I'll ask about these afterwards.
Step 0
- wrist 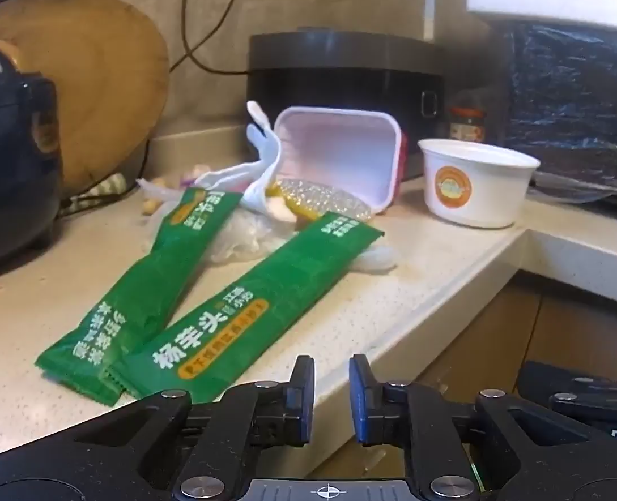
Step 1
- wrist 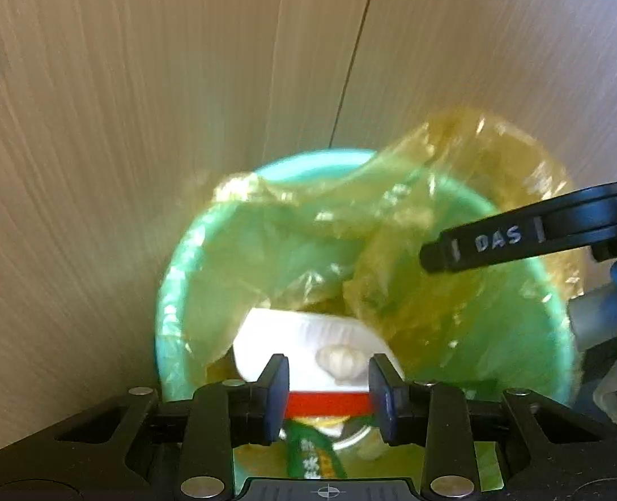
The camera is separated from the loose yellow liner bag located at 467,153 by 13 in.
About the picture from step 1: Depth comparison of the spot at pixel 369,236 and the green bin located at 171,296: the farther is the spot at pixel 369,236.
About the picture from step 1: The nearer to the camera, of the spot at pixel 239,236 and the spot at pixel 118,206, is the spot at pixel 118,206.
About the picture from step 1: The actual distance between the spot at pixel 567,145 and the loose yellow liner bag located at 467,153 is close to 3 in.
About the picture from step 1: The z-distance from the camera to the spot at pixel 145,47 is 6 in.
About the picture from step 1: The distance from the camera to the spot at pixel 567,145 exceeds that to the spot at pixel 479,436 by 8 in.
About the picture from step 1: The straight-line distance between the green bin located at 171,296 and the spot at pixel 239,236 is 3 in.
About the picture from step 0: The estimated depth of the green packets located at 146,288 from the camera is 10 in.
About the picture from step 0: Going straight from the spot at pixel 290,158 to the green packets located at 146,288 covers 14 in.
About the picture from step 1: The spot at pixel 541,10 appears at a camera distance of 9 in.
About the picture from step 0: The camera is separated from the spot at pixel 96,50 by 19 in.
